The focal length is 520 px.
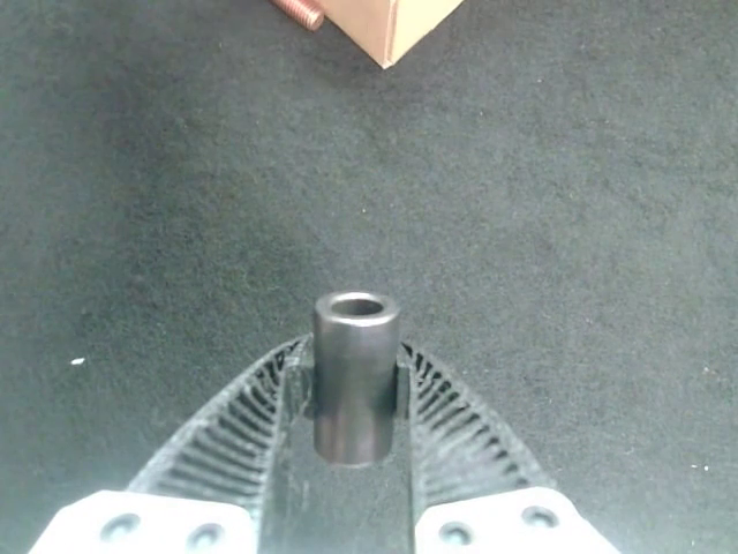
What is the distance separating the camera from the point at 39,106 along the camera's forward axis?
0.212 m

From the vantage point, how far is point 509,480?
85mm

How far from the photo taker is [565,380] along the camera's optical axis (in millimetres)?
187

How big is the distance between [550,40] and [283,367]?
0.191 metres

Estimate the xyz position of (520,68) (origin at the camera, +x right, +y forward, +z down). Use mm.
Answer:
(66, 223, -85)

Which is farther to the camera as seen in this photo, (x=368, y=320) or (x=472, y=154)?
(x=472, y=154)

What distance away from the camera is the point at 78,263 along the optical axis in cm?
19.4

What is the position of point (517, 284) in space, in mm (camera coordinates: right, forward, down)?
(57, 196, 5)

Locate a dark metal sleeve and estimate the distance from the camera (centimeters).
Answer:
(354,375), 11.5 centimeters

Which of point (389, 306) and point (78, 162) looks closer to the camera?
point (389, 306)

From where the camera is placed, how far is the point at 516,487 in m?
0.083

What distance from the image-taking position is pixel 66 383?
0.598 feet

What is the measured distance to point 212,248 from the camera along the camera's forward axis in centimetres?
19.7

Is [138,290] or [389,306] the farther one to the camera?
[138,290]

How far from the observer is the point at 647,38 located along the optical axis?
0.229 meters

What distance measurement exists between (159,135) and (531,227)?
15.1cm

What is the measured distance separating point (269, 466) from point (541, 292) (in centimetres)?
13.7

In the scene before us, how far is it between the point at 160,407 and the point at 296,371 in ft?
0.291
